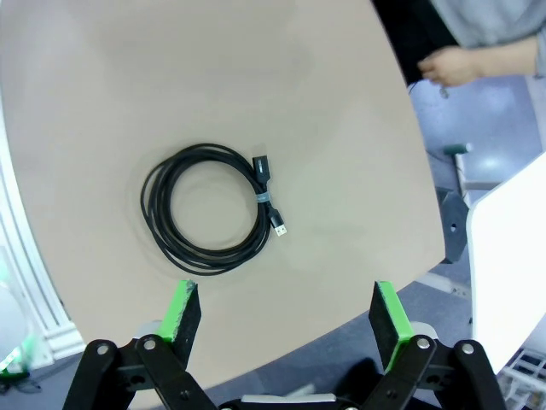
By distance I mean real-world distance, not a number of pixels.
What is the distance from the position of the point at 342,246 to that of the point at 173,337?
0.368m

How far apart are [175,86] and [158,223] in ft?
0.559

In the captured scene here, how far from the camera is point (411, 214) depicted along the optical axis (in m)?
0.478

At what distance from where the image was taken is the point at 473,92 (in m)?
1.720

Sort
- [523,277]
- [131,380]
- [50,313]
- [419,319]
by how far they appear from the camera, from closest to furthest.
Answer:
[131,380] < [50,313] < [523,277] < [419,319]

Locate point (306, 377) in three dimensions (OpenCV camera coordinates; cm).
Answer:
(17.0, 85.4, 143.2)

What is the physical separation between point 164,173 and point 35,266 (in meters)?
0.333

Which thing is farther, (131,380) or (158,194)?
(158,194)

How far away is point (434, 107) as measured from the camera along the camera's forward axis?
1599 mm

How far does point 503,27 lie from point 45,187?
0.786 meters

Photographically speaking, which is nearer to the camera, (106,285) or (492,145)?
(106,285)

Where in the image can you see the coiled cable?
(206, 209)

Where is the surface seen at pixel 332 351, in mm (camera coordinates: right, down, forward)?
(301, 716, 1462)

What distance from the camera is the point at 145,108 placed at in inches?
13.51

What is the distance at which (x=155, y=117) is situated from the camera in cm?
34.8

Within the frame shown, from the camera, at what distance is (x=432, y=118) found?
5.234 ft

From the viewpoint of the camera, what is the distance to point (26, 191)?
300 millimetres

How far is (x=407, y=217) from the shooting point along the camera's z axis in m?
0.475
